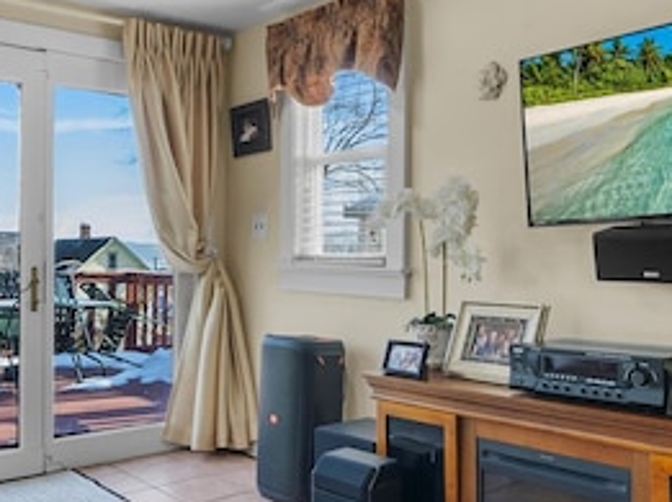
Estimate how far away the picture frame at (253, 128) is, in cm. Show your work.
Opposite edges: (251, 100), (251, 155)
Actual span: about 30.7 cm
Span in pixels = 155 - 100 = 55 px
Focal length: about 760 px
Depth = focal length * actual span / span in pixels = 760 * 30.7 / 55 = 424.2 cm
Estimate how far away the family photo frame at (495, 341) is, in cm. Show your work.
Opposite edges: (451, 338), (542, 338)
Actual span: about 32.2 cm
Span in pixels = 542 - 451 = 91 px
Depth = focal length * actual span / span in pixels = 760 * 32.2 / 91 = 268.9 cm
